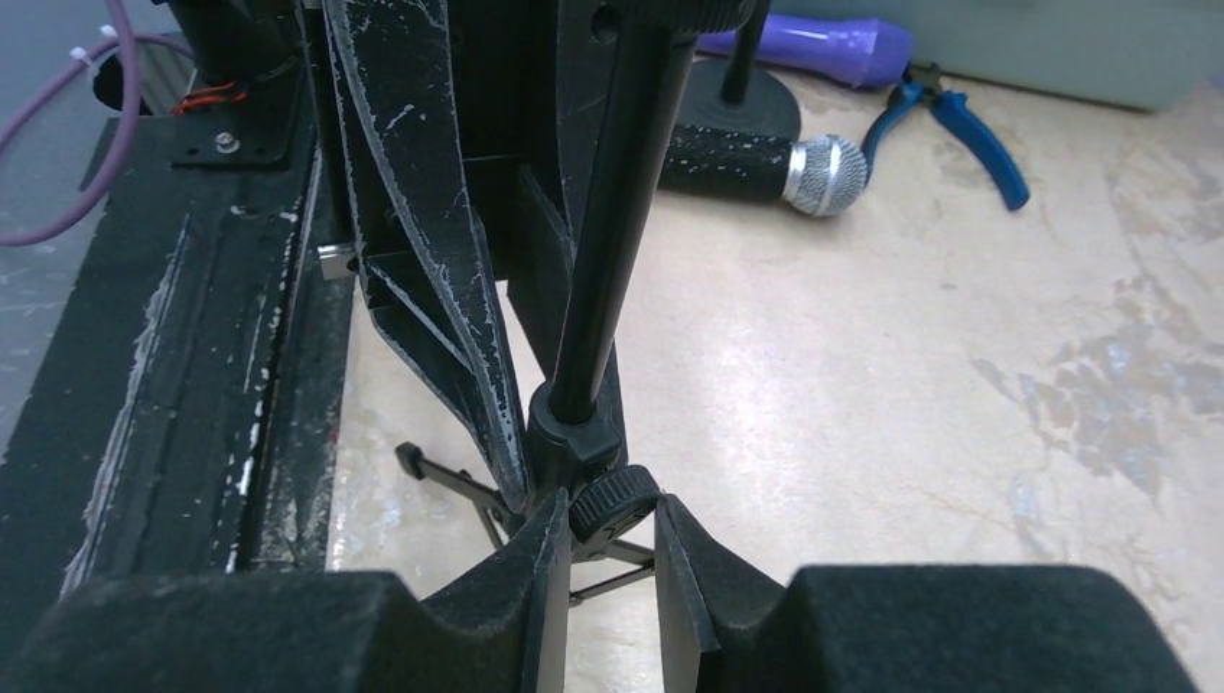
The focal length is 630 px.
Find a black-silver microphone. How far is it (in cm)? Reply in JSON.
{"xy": [728, 165], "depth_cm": 39.7}
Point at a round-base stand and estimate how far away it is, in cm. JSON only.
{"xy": [767, 114], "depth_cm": 44.5}
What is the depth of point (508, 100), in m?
0.155
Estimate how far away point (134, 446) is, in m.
0.303
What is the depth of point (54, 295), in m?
0.339
